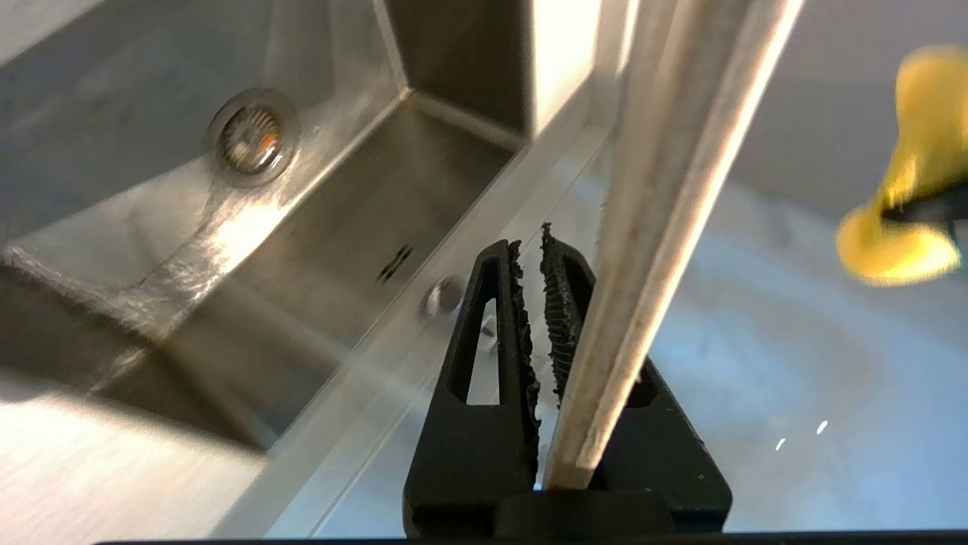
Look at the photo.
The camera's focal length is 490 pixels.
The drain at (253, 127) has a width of 10.6 centimeters.
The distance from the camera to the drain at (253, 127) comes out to 55.1 centimeters.
